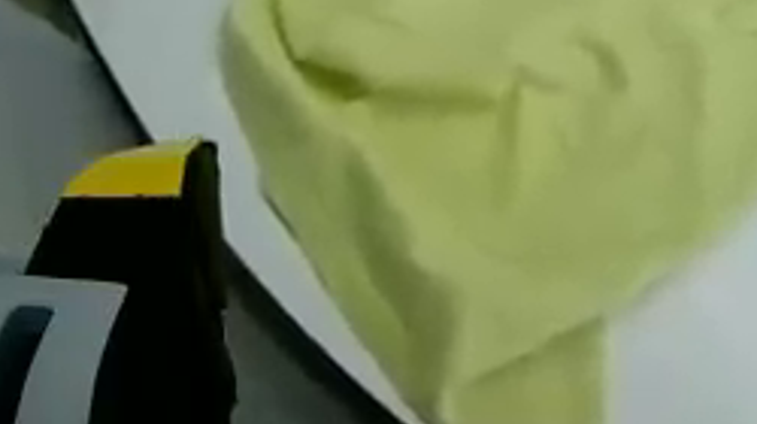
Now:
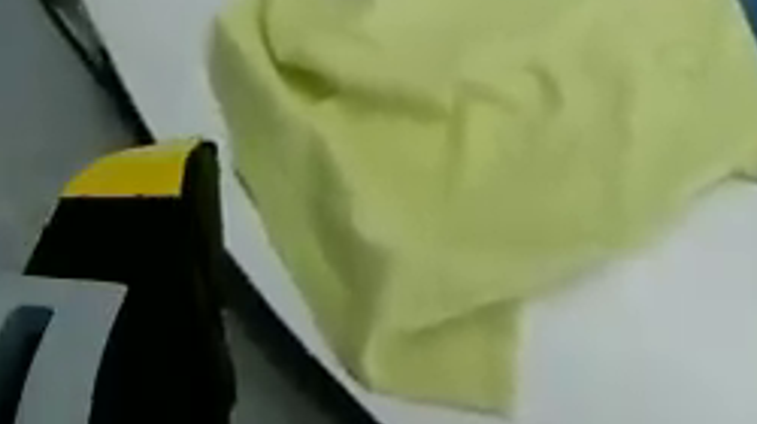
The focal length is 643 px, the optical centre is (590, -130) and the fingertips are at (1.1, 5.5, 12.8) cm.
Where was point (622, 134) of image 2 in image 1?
[694, 112]
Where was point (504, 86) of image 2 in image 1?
[556, 67]
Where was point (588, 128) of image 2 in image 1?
[656, 109]
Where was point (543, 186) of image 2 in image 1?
[611, 181]
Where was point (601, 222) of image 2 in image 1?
[678, 217]
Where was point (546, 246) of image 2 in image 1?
[623, 254]
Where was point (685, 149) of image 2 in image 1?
out of view
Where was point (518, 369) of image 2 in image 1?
[605, 393]
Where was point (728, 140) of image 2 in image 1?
out of view
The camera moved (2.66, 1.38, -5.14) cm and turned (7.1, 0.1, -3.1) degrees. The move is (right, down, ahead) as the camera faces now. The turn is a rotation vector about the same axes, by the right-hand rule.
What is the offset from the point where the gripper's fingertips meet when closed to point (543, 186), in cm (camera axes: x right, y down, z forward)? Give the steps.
Match in image 1: (611, 181)
Lens distortion: large, but it mostly cancels out here
Without the rotation = (611, 181) rotated by (-7.1, -0.1, 3.1) degrees = (591, 287)
Shift in y = 287 − 186 = 101 px
Pixels from centre = 287 − (-130) = 417 px
Depth = (focal length × move down − pixels from centre × move ahead) / shift = (643 × 1.38 − 417 × (-5.14)) / 101 = (887.34 − (-2143.38)) / 101 = 3030.72 / 101 = 30.0 cm
Right of the camera ≈ -2.4 cm
Down from the camera ≈ 16.2 cm
From the fingertips = (right, down, depth) − fingertips = (-2.4, 16.2, 30.0) − (1.1, 5.5, 12.8) = (-3.5, 10.7, 17.2) cm
If I closed now, would that point be between the fingertips? no
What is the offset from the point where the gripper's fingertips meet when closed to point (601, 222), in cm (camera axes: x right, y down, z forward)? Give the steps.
Match in image 1: (678, 217)
Lens distortion: large, but it mostly cancels out here
Without the rotation = (678, 217) rotated by (-7.1, -0.1, 3.1) degrees = (661, 332)
Shift in y = 332 − 222 = 110 px
Pixels from centre = 332 − (-130) = 462 px
Depth = (focal length × move down − pixels from centre × move ahead) / shift = (643 × 1.38 − 462 × (-5.14)) / 110 = (887.34 − (-2374.68)) / 110 = 3262.02 / 110 = 29.7 cm
Right of the camera ≈ 0.5 cm
Down from the camera ≈ 18.3 cm
From the fingertips = (right, down, depth) − fingertips = (0.5, 18.3, 29.7) − (1.1, 5.5, 12.8) = (-0.6, 12.8, 16.9) cm
If I closed now, would that point be between the fingertips? no
